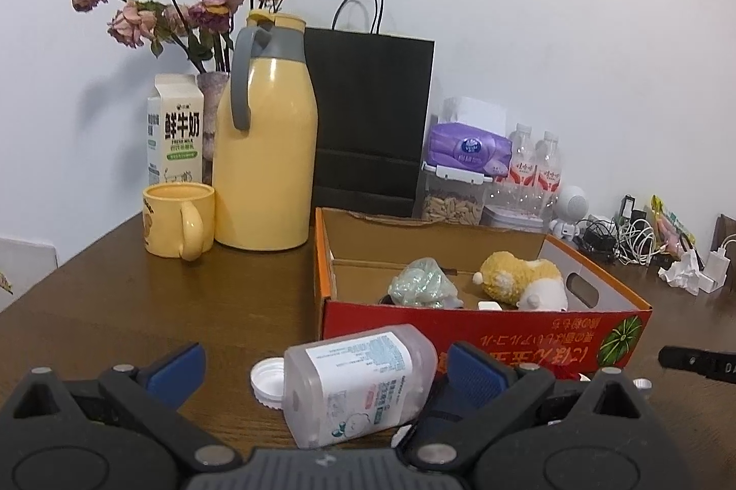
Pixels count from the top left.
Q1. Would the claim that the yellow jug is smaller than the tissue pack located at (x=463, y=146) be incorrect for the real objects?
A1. yes

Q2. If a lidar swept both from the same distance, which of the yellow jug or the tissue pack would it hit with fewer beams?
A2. the tissue pack

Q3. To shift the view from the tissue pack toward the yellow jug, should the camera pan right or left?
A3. left

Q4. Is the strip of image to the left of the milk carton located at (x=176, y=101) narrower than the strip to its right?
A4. yes

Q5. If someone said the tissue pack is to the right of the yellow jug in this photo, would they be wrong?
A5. no

